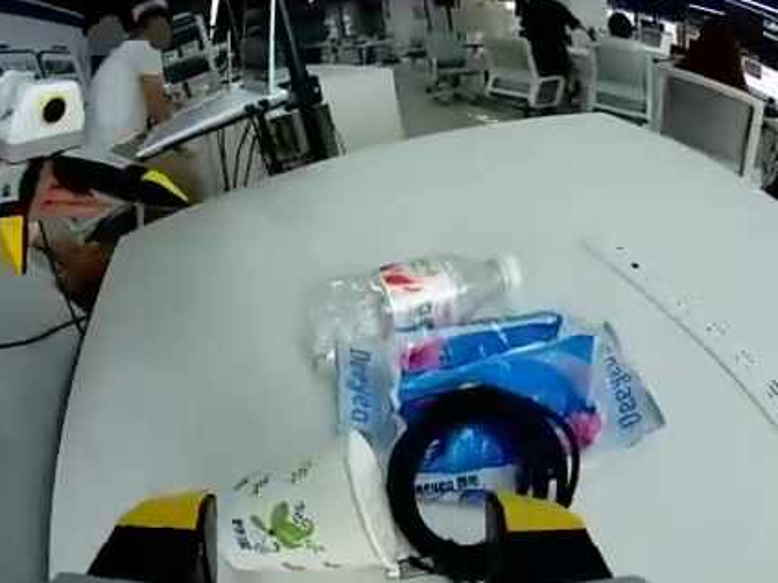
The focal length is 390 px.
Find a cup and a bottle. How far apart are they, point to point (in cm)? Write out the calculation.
Cup: at (318, 515), depth ≈ 15.5 cm
Bottle: at (428, 290), depth ≈ 27.2 cm
Difference across the image ≈ 12.9 cm
Depth difference = 27.2 - 15.5 = 11.7 cm
Straight-line distance = √(difference across the image² + depth difference²) = √(12.9² + 11.7²) = 17.4 cm
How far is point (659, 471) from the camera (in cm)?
17.5
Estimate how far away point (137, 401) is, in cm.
31.3
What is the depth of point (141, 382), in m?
0.330
